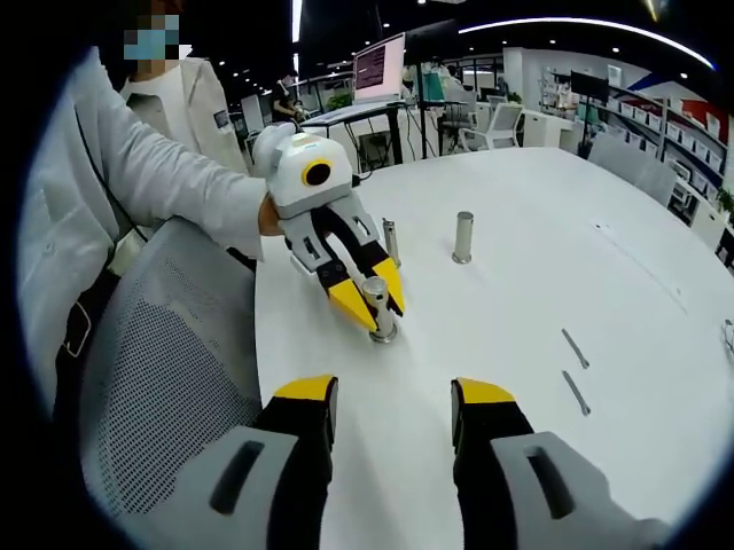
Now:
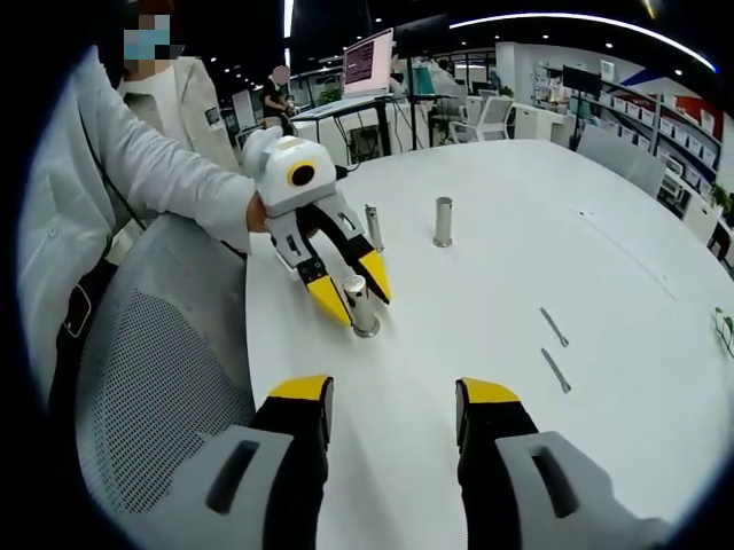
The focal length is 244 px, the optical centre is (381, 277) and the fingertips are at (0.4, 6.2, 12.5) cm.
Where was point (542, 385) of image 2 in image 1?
[562, 407]
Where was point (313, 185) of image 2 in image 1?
[329, 185]
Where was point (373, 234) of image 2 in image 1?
[390, 248]
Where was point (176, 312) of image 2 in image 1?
[180, 321]
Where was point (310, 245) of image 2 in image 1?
[329, 248]
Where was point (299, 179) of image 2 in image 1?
[314, 178]
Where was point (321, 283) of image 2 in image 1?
[344, 286]
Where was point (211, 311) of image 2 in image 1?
[219, 320]
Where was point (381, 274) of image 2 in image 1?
[396, 287]
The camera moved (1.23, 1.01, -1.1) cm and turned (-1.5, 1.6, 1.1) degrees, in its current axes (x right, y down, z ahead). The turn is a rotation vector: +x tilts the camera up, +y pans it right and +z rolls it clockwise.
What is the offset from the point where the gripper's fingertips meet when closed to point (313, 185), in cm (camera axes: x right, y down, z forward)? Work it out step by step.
Same point in image 1: (329, 185)
Lens distortion: small
Corrected for the turn = (329, 185) rotated by (1.5, -1.6, -1.1) degrees = (319, 178)
Parallax in y = 178 - 185 = -7 px, too small to triangulate
Depth by eye ≈ 21.4 cm
Right of the camera ≈ -6.5 cm
Down from the camera ≈ -8.8 cm
Offset = (right, down, depth) - fingertips = (-6.5, -8.8, 21.4) - (0.4, 6.2, 12.5) = (-6.9, -15.0, 8.9) cm
Between the fingers? no
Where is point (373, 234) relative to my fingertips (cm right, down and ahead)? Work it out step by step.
Same point in image 1: (390, 248)
Lens distortion: small
Corrected for the turn = (390, 248) rotated by (1.5, -1.6, -1.1) degrees = (383, 241)
Parallax in x = 383 - 373 = 10 px
Pixels from centre = 383 - 381 = 2 px
Depth = (focal length · move right - pixels from centre · move ahead) / parallax = (244 · 1.23 - 2 · (-1.1)) / 10 = (300.12 - (-2.2)) / 10 = 302.32 / 10 = 30.2 cm
Right of the camera = (x - centre x) · depth / focal length = (373 - 381) · 30.2 / 244 = -1.0 cm
Down from the camera = (y - centre y) · depth / focal length = (234 - 277) · 30.2 / 244 = -5.3 cm
Offset = (right, down, depth) - fingertips = (-1.0, -5.3, 30.2) - (0.4, 6.2, 12.5) = (-1.4, -11.5, 17.7) cm
Between the fingers? no
